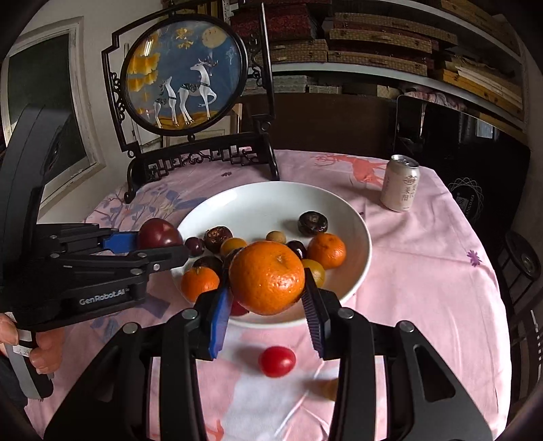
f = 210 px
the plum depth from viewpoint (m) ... 0.150
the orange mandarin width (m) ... 0.039
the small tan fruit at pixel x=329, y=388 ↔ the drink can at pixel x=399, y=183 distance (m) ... 0.311
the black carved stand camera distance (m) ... 0.350
